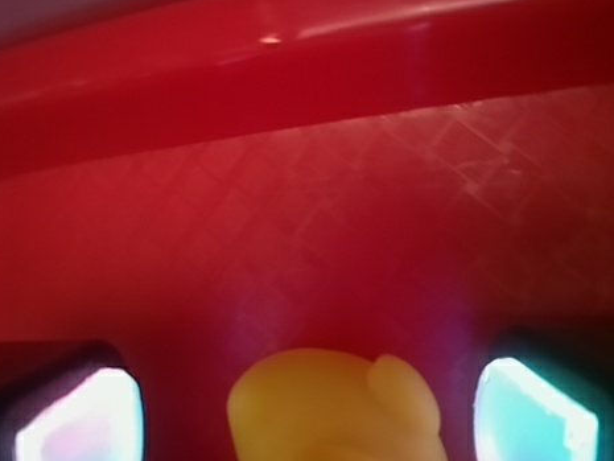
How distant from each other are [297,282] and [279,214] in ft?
0.044

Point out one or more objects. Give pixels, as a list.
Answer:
- yellow duck (334, 437)

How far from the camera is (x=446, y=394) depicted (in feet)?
0.257

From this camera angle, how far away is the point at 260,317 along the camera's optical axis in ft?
0.279

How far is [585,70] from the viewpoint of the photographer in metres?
0.072

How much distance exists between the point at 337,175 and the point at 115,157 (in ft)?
0.155

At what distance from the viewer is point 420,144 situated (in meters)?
0.079

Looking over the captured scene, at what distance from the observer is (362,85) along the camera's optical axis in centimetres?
7.6

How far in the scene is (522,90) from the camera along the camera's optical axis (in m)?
0.075

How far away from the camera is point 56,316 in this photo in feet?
0.306

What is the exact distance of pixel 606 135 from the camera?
7.3 cm

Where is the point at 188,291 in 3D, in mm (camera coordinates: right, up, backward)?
(-24, -12, -88)

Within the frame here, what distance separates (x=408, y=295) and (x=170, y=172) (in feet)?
0.172

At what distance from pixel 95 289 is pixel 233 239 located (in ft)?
0.109

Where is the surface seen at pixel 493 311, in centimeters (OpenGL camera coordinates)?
(3.3, -1.4, -7.8)
